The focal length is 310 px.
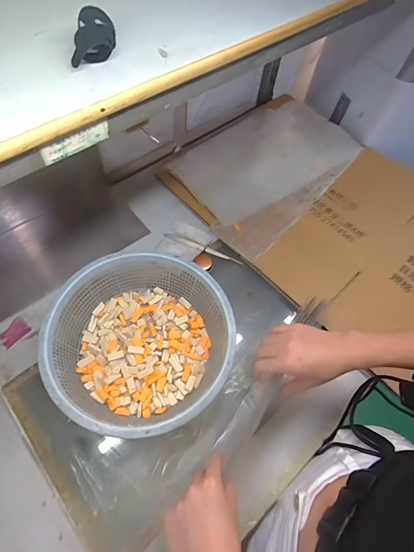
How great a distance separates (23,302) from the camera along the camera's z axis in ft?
2.02

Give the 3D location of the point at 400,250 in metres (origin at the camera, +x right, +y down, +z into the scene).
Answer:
(0.377, -0.050, 0.616)

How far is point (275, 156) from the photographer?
0.69 m

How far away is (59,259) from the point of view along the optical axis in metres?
0.62

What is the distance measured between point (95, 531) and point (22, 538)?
84 mm

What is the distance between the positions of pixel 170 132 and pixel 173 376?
0.53 meters

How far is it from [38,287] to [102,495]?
397 millimetres

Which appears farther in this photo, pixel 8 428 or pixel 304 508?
pixel 8 428

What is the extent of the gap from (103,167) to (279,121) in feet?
1.32

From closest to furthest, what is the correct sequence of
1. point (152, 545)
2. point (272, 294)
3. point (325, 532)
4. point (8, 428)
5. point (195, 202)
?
point (325, 532)
point (152, 545)
point (8, 428)
point (272, 294)
point (195, 202)

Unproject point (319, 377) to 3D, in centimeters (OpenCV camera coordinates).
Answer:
(13.2, 11.9, 37.0)

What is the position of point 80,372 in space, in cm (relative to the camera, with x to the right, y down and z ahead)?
(-18.5, 14.1, 45.7)

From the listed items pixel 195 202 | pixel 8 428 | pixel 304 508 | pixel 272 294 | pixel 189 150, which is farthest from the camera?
pixel 189 150

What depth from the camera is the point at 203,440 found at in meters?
0.45

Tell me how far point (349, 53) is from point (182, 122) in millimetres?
353

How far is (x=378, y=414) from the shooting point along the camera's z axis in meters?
0.50

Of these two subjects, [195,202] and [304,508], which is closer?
[304,508]

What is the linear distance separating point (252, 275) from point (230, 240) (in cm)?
7.9

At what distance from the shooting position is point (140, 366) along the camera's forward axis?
0.47m

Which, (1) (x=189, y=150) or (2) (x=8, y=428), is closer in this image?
(2) (x=8, y=428)

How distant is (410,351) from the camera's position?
0.36 m

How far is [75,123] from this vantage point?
243 mm

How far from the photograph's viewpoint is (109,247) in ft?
2.06
